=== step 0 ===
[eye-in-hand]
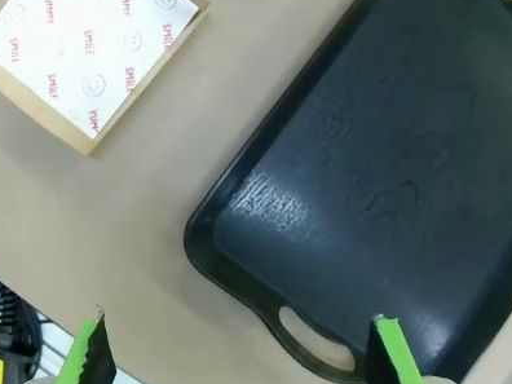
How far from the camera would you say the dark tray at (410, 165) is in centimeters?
38.0
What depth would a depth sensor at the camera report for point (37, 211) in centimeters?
33.9
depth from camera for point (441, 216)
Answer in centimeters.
38.9
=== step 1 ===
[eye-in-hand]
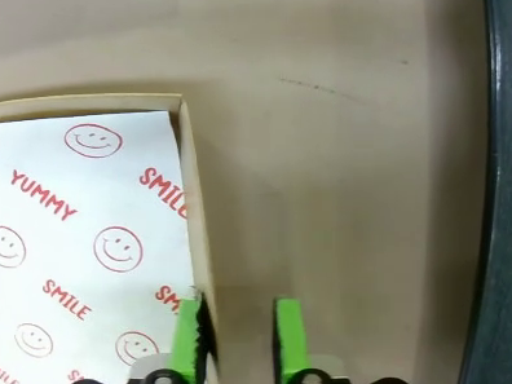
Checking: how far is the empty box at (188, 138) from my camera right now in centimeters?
14.3
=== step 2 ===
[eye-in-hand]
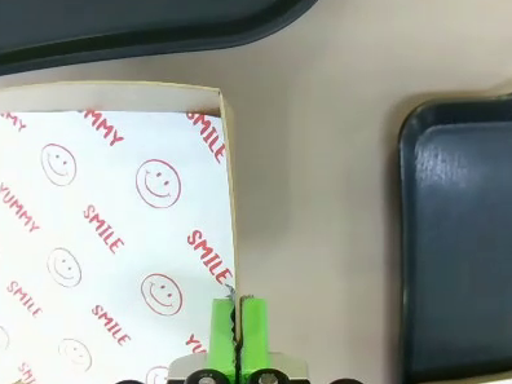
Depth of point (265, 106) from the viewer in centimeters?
34.4
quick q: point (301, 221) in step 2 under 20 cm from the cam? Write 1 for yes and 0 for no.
0
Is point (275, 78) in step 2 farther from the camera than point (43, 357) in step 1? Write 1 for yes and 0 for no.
1
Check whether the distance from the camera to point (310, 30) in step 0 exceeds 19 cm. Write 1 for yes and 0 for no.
1
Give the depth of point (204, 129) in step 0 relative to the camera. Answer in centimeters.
35.8
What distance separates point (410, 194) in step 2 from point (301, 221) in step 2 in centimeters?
8.6
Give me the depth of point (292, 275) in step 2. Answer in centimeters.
36.8
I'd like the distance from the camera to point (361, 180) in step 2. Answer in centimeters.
35.1
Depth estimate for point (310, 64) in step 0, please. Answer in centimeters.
34.9
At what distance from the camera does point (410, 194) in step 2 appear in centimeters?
33.8
